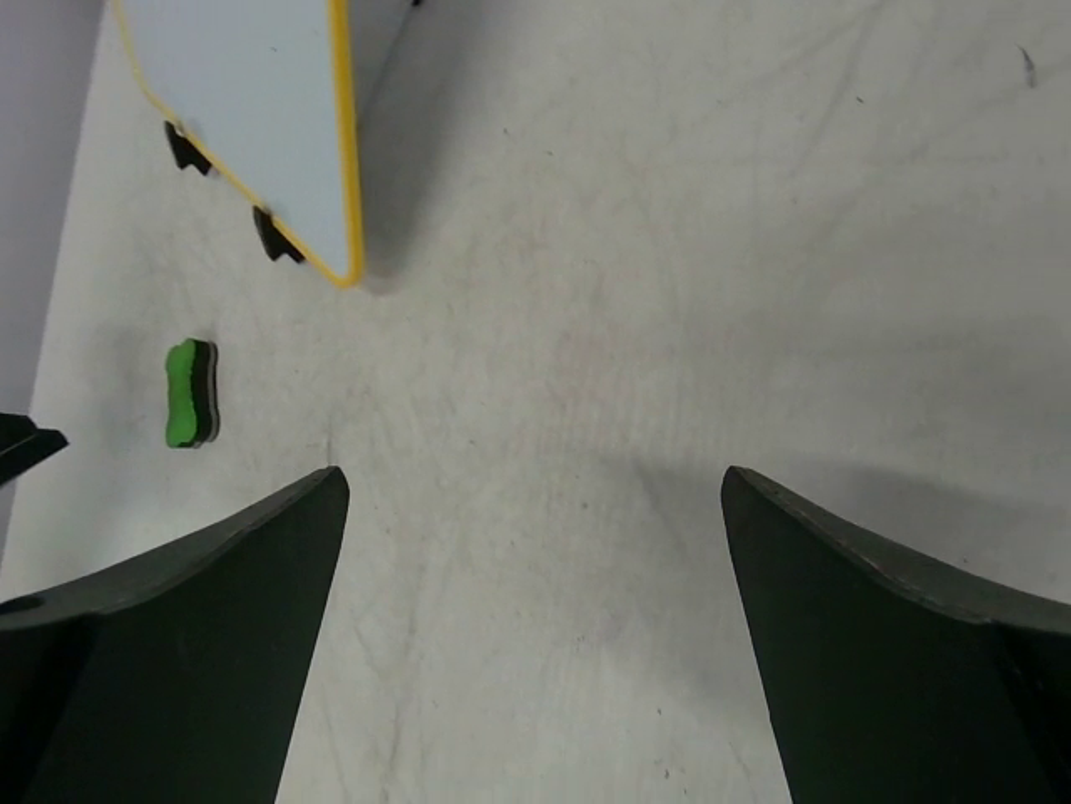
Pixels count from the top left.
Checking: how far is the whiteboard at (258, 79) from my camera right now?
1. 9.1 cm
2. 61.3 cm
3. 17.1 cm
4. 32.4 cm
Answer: 4.
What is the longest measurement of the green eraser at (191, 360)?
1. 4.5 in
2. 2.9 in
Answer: 2.
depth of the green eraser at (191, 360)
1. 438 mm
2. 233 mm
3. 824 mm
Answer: 1.
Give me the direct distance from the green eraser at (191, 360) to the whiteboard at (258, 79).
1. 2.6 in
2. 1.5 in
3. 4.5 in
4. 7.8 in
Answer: 4.
